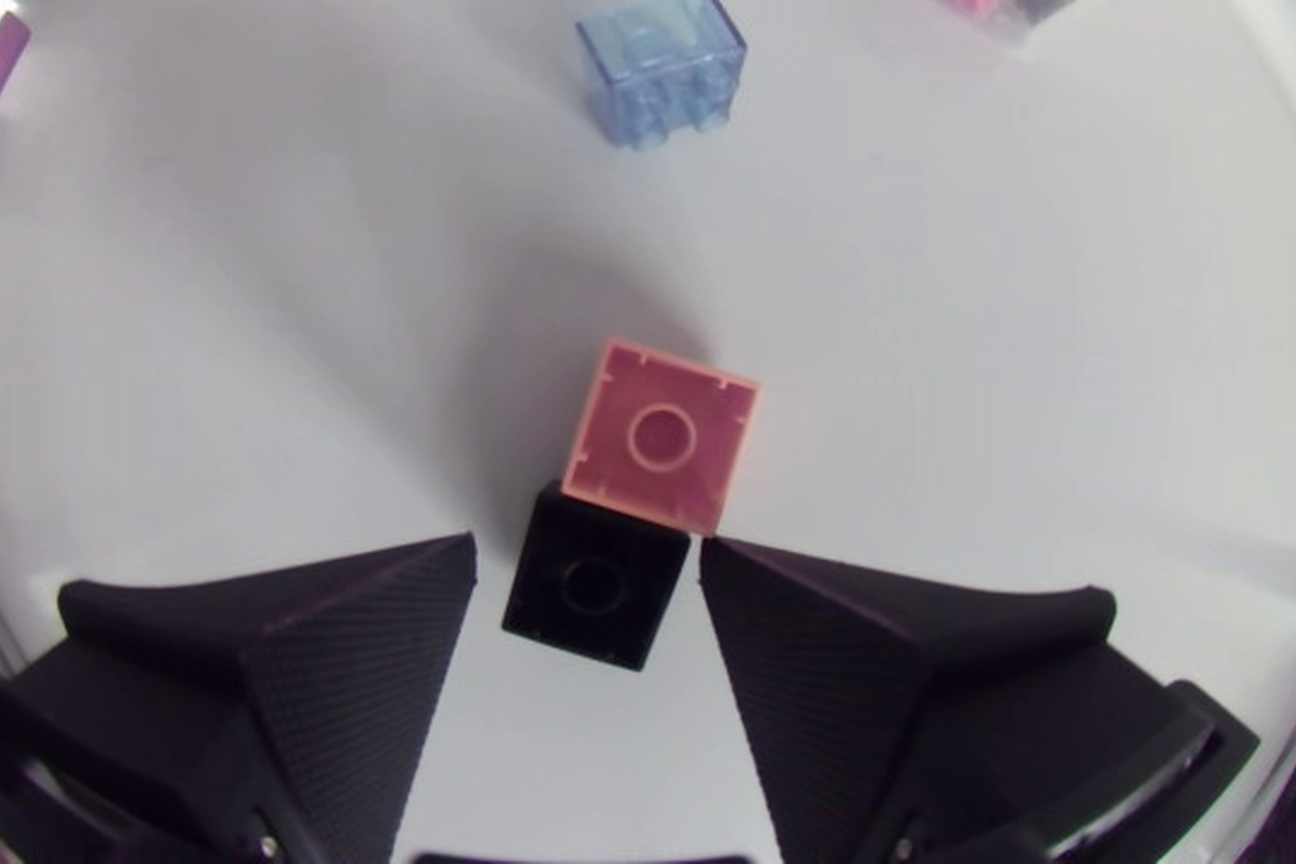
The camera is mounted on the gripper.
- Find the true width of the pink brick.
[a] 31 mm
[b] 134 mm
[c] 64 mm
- [a] 31 mm
